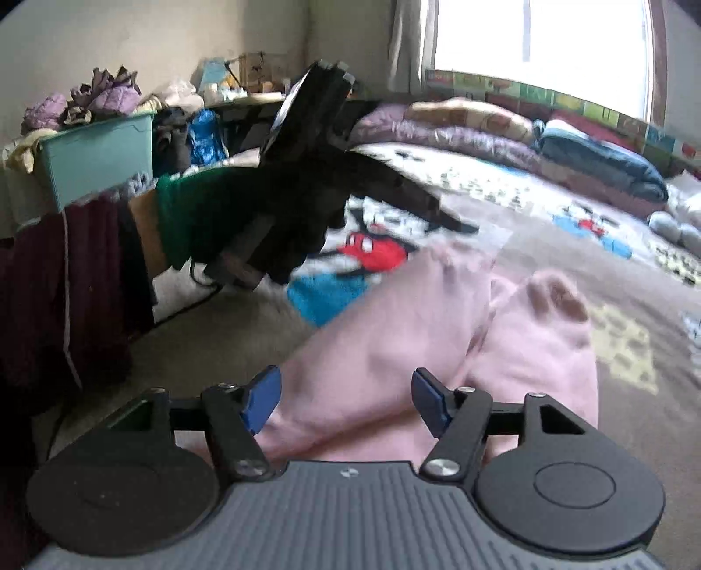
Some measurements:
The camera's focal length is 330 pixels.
> How far does point (66,269) lie from the point of view of this shot? Report lengths in inches. A rough figure will do. Don't use digits.
Five inches
> Can you tell how far point (534,210) is from the camera? Report lengths in inches. A rough figure will do. Don't use digits.
Twenty-three inches
> Out of point (270,58) and point (387,182), which one is the farther away?
Point (270,58)
> please estimate depth for point (564,90)
Report lengths in inches. A rough figure will do. Don't use digits.
Forty-three inches
> Check whether point (164,164) lies at a greater depth than point (246,51).
No
> Estimate the distance that separates point (246,51) and point (164,164). Report lengths in inches. A rough figure will do. Don't use digits.
Forty-one inches
